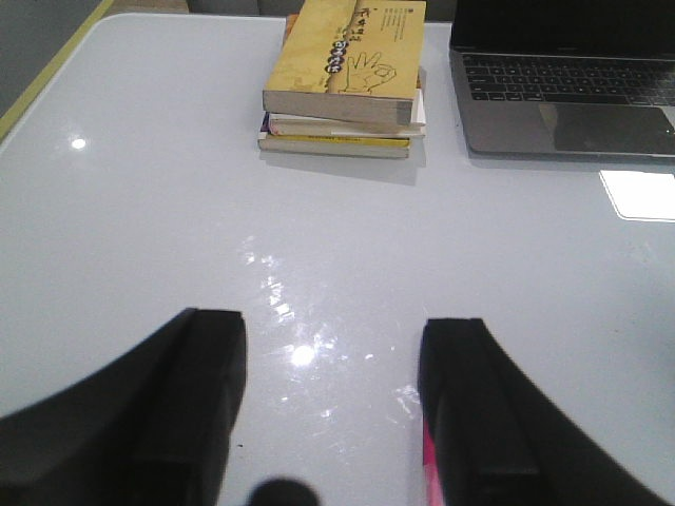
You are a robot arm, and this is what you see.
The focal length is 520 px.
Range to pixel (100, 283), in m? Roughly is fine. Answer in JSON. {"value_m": 0.41}
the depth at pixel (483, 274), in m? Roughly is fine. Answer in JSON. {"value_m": 0.43}
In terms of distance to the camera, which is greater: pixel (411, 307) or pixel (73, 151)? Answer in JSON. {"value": "pixel (73, 151)"}
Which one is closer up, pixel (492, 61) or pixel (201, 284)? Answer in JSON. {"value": "pixel (201, 284)"}
